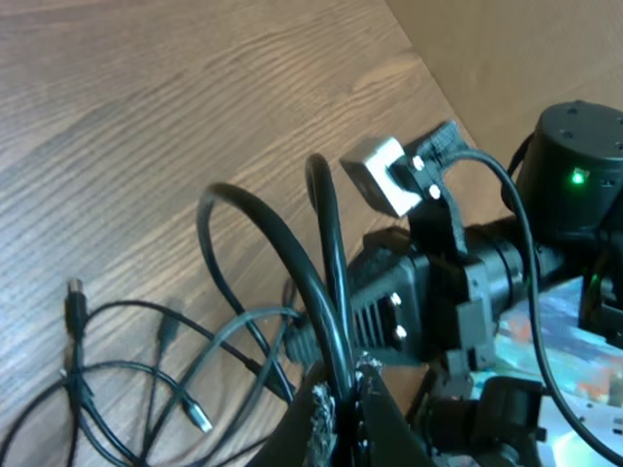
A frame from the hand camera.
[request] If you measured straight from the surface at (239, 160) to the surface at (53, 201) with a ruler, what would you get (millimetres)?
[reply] 186
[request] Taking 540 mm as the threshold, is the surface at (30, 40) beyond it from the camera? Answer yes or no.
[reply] No.
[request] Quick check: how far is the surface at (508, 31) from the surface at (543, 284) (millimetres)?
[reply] 617
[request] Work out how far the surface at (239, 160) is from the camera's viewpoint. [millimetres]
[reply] 486
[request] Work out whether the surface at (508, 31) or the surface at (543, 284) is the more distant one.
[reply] surface at (508, 31)
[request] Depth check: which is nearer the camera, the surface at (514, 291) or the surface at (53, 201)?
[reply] surface at (514, 291)
